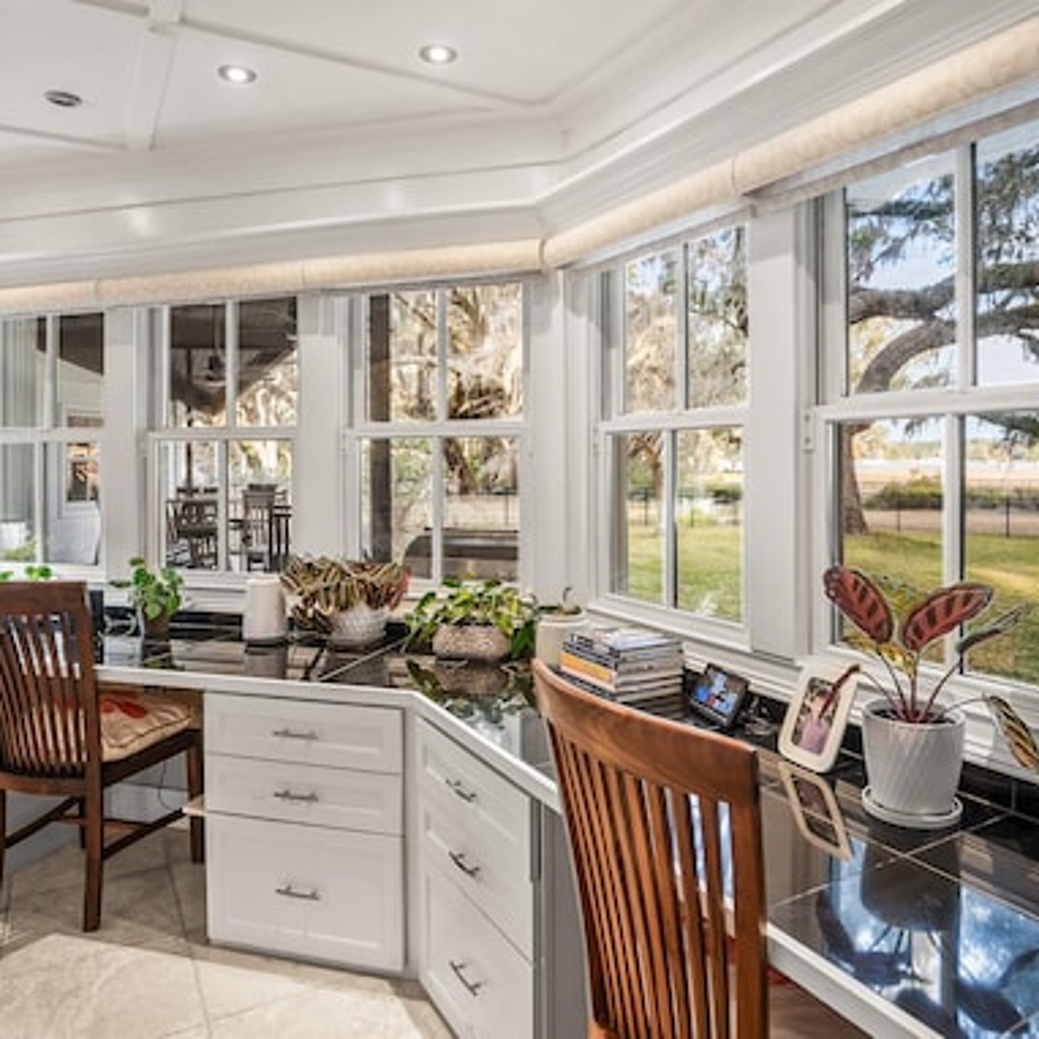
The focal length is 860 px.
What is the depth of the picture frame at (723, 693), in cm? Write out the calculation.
Opposite edges: (689, 674), (749, 704)
Physical size ≈ 15.4 cm
Apparent size = √((749 − 689)² + (704 − 674)²) = 67 px
Distance = focal length × physical size / apparent size = 860 × 15.4 / 67 = 197.7 cm
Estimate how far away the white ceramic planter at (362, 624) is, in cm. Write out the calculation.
Opposite edges: (330, 619), (389, 619)
Physical size ≈ 18.7 cm
Apparent size = 389 − 330 = 59 px
Distance = focal length × physical size / apparent size = 860 × 18.7 / 59 = 272.6 cm
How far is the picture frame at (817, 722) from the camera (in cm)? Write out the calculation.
Opposite edges: (836, 658), (801, 768)
Physical size ≈ 22.8 cm
Apparent size = √((836 − 801)² + (768 − 658)²) = 115 px
Distance = focal length × physical size / apparent size = 860 × 22.8 / 115 = 170.5 cm
